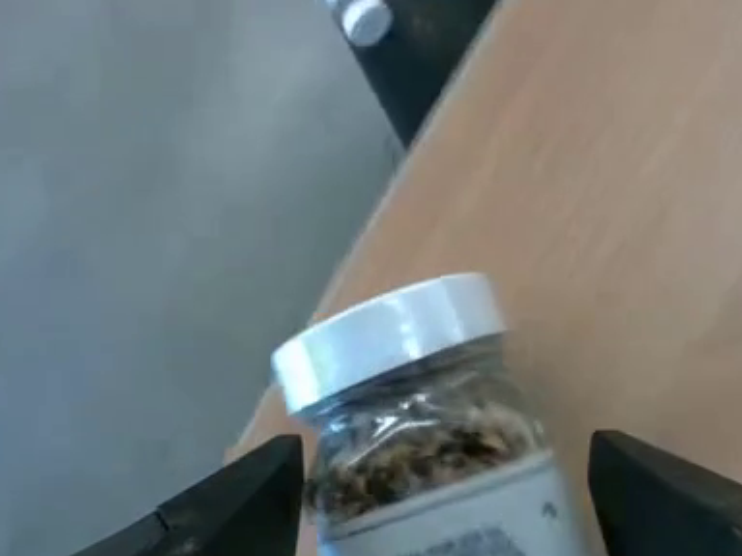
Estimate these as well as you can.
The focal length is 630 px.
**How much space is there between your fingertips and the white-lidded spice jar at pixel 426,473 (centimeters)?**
2.7 cm

